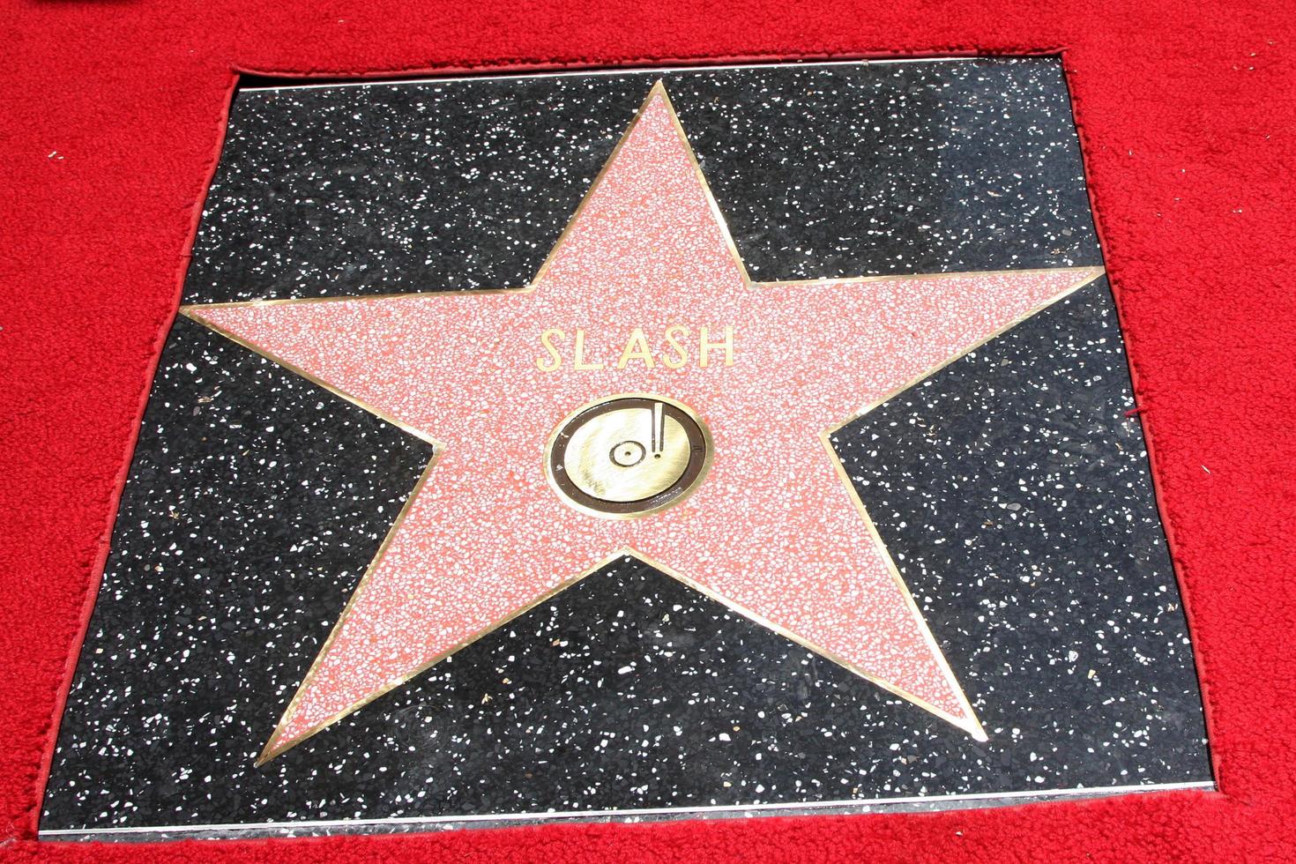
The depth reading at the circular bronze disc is 1.53 metres.
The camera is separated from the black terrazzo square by 1.40 metres.
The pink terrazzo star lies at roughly 1.56 metres from the camera.
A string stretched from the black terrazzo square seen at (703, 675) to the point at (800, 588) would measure 0.11 metres.
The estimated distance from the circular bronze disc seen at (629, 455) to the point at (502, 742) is 0.29 metres.
